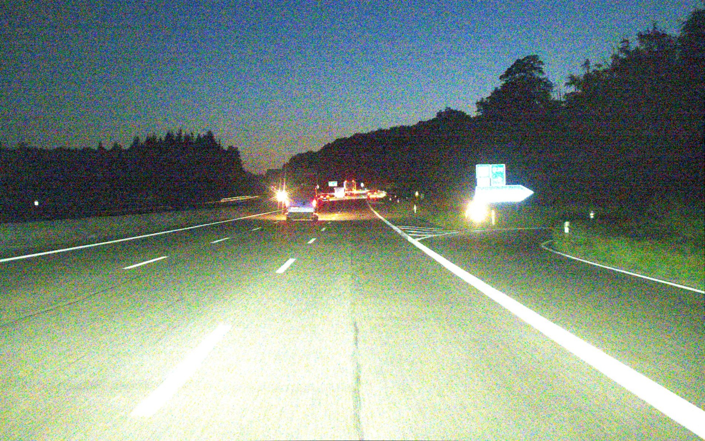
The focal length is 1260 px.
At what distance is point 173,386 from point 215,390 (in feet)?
1.45

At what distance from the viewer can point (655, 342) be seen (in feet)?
45.4

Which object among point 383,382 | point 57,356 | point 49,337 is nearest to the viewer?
point 383,382

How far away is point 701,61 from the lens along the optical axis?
47.9 meters

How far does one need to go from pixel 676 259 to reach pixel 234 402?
21.7 meters

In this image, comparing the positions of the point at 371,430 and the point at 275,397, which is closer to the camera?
the point at 371,430

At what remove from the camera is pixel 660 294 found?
21.3 m

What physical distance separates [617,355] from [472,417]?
4077mm

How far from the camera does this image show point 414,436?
26.8 ft

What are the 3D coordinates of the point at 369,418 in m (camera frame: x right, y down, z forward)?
(0.14, 1.41, 8.88)

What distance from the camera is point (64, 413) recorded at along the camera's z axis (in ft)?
29.3

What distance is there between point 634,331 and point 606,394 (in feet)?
17.1

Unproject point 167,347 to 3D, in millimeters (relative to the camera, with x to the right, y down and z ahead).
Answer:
(-1897, 1361, 13107)

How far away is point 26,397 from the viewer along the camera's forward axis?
9.73 m

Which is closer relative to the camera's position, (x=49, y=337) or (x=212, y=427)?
(x=212, y=427)

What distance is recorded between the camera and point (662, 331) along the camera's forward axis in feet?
49.4

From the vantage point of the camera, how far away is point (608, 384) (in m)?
10.6

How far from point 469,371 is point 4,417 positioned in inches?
171

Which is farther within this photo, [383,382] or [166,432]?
[383,382]

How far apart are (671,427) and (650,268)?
2029 centimetres

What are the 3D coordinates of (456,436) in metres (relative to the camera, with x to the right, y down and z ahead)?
(0.69, 1.42, 8.15)

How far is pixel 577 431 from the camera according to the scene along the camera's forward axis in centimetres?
842

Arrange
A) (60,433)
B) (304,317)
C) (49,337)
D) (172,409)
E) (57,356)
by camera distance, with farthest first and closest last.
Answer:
(304,317), (49,337), (57,356), (172,409), (60,433)
